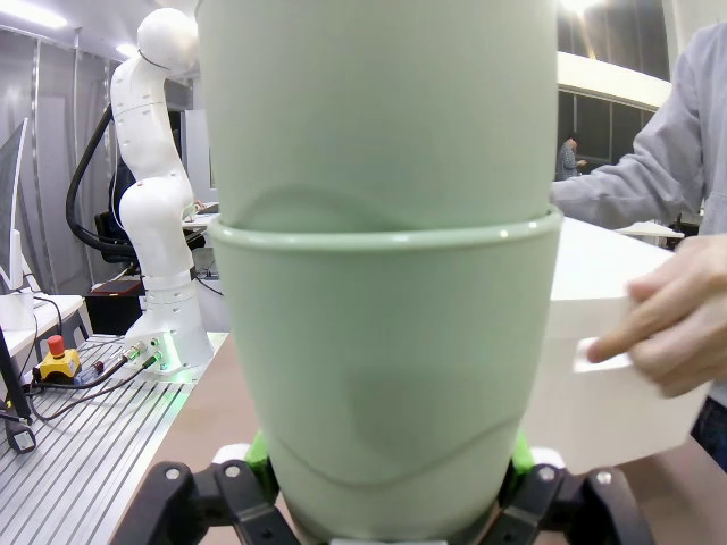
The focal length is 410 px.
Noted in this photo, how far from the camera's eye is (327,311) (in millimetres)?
63

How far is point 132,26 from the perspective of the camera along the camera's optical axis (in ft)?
10.411

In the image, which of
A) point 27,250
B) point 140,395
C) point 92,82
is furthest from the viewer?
point 92,82

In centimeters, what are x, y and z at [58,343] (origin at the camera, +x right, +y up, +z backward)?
(-65.7, -12.3, -70.1)

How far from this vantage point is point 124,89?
604 millimetres

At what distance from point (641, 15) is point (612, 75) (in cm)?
122.8

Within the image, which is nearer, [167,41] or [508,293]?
[508,293]

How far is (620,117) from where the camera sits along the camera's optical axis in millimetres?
5552

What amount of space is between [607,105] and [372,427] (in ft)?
24.574

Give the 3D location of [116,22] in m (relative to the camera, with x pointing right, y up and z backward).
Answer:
(-2.497, 2.672, -2.956)

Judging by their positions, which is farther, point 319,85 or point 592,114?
point 592,114

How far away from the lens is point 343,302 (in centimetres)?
6.1

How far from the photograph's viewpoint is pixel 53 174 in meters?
2.884

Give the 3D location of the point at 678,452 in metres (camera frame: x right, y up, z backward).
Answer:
(0.346, -0.182, -0.325)

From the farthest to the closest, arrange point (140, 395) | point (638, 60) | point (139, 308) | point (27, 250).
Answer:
point (638, 60), point (27, 250), point (139, 308), point (140, 395)

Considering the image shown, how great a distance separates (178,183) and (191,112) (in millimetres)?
5963

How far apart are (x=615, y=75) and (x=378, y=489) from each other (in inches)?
288.12

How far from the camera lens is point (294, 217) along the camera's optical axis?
2.44 inches

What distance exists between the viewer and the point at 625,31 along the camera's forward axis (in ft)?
14.730

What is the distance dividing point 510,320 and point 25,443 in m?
0.795

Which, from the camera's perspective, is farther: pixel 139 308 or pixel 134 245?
pixel 139 308

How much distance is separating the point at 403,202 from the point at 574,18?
22.565 feet

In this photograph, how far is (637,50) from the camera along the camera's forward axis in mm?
4577
